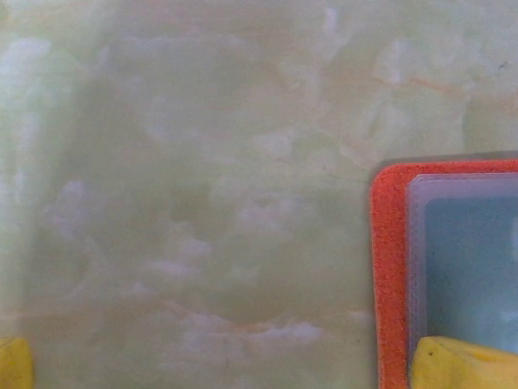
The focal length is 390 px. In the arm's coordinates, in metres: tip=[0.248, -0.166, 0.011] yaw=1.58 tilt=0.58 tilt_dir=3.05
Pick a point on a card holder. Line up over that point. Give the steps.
Card holder: pixel (390, 270)
Where the gripper would land: (220, 330)
Gap right in the image ≈ 0.043 m
Gap up in the image ≈ 0.016 m
Image right, in the arm's axes = (cos(yaw), sin(yaw)) = (cos(1.58), sin(1.58)) = (-0.009, 1.000)
Image up, in the arm's axes = (-sin(yaw), cos(yaw)) = (-1.000, -0.009)
Move = gap right · image right + gap up · image up = 0.043 · (-0.009, 1.000) + 0.016 · (-1.000, -0.009) = (-0.016, 0.043) m
Target = tip + move = (0.248, -0.166) + (-0.016, 0.043) = (0.232, -0.123) m
Distance to move = √((-0.016)² + 0.043²) = 0.046 m
Lined up to begin with (within 0.02 m)? 0.046 ≥ 0.02, so no
